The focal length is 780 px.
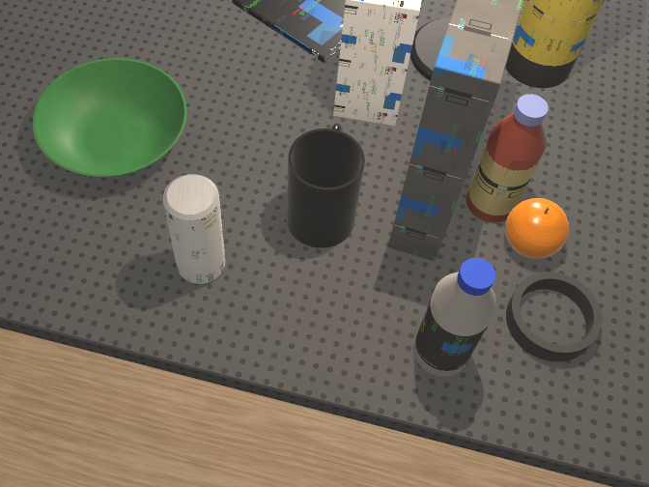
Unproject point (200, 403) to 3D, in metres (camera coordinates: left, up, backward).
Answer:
(0.273, -0.352, -1.701)

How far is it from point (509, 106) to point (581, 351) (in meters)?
0.337

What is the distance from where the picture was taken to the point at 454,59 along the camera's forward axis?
0.631 m

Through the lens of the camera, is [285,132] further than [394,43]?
Yes

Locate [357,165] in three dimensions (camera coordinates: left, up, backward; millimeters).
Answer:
(-35, 81, -816)

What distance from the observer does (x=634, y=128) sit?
0.980m

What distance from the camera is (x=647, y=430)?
2.560 feet

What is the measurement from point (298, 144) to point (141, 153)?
218 mm

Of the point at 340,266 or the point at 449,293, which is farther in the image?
the point at 340,266

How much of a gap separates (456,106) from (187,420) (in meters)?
1.209

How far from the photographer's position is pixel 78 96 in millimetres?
930

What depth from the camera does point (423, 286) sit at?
84.7 centimetres

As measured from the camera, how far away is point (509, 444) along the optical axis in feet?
2.506

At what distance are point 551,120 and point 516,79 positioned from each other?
2.94 inches

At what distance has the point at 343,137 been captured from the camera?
2.654ft

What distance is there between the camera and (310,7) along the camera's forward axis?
1045mm
